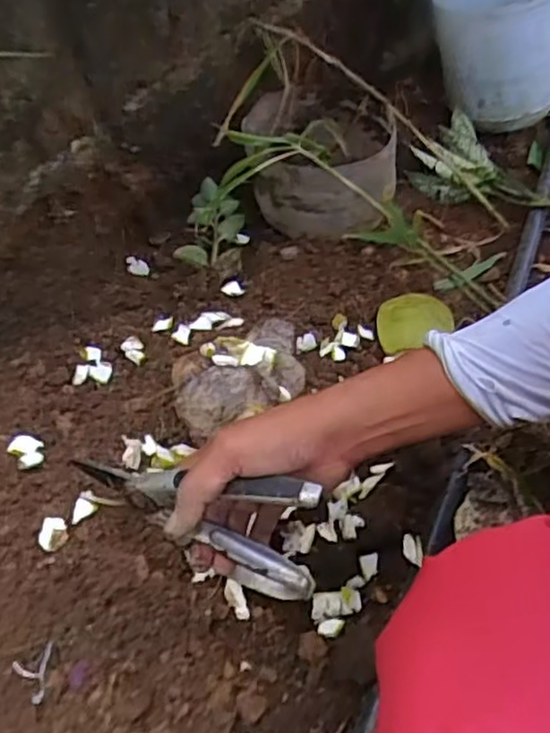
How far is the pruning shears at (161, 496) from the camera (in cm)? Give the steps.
Opposite edges: (77, 468), (322, 488)
Actual size parallel to the image plane ≈ 16.4 cm
Size in pixels = √((322 − 77)² + (488 − 468)²) = 246 px
Focal length ≈ 670 px
Distance from the camera = focal length × actual size ÷ size in pixels = 670 × 16.4 ÷ 246 = 44.7 cm
